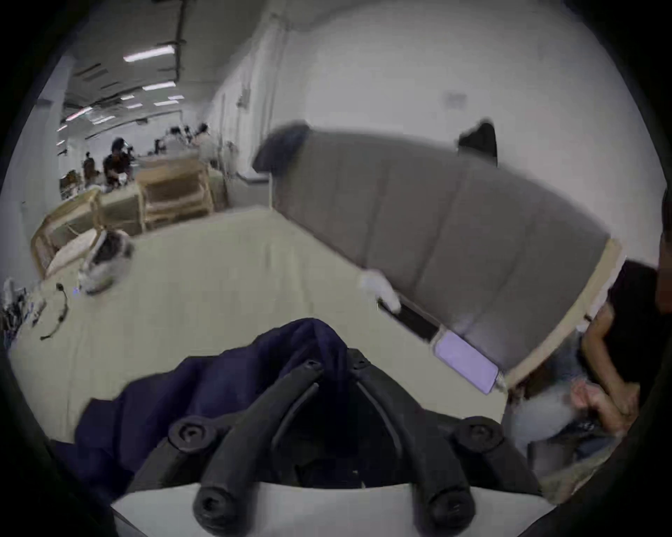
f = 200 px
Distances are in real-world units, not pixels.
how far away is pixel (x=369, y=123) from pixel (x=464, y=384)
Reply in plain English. My estimate is 2.252 m.
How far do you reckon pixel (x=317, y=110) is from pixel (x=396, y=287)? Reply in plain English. Roughly 2.860 m in a straight line.
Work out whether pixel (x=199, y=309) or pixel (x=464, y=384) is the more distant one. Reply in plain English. Pixel (x=199, y=309), I'd say.
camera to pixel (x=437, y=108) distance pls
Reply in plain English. The depth is 1.157 m.
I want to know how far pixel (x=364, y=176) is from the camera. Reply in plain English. It's 0.450 m away.
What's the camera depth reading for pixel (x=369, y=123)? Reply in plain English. I'd estimate 1.709 m.
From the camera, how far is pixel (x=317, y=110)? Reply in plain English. About 2.189 m from the camera.
